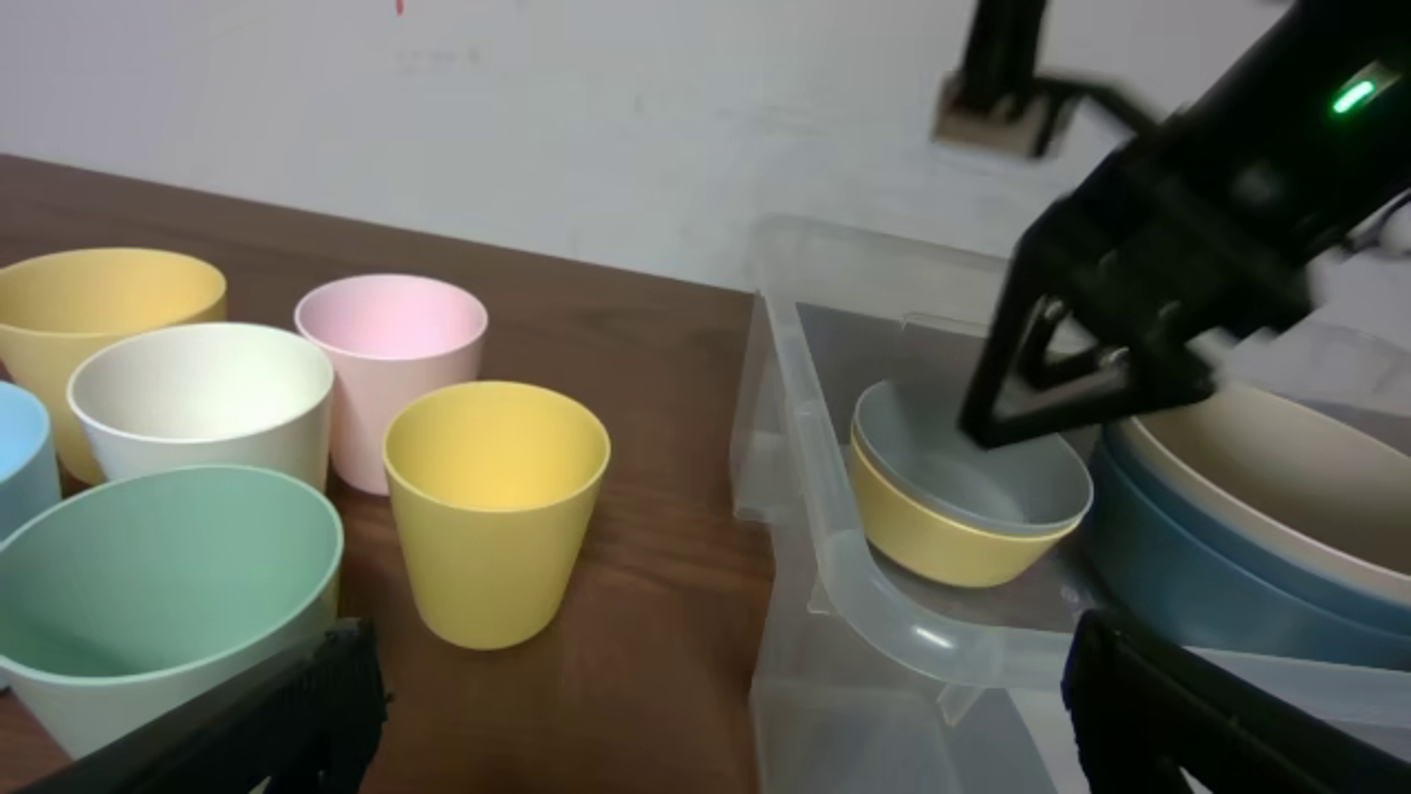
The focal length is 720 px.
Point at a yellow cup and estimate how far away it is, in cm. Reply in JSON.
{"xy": [497, 451], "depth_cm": 29.2}
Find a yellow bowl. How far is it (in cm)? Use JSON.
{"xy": [938, 548], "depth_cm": 32.6}
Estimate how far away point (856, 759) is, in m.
0.24
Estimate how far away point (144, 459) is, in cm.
22.2
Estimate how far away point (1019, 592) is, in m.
0.37
